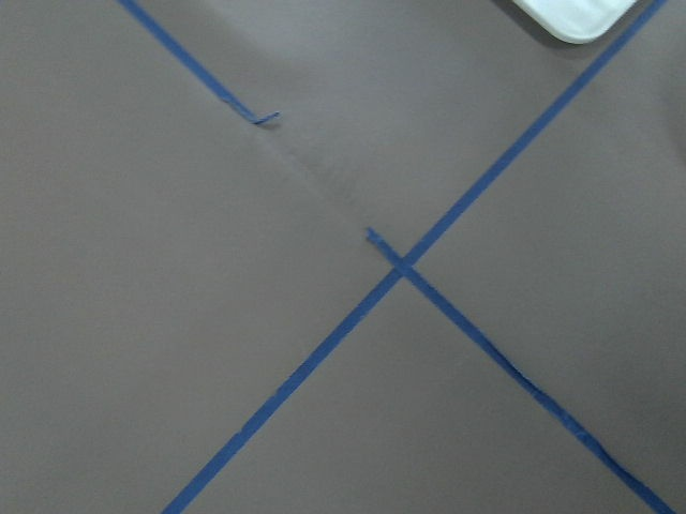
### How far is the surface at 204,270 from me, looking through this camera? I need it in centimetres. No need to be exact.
~36 centimetres.

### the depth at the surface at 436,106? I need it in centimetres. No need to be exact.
~41 centimetres.

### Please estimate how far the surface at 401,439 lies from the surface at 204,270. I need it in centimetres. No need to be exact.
~18 centimetres.

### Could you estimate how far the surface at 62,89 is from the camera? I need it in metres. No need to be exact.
~0.38 metres.

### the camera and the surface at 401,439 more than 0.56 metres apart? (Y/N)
N.

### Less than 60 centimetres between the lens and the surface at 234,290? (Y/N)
Y.

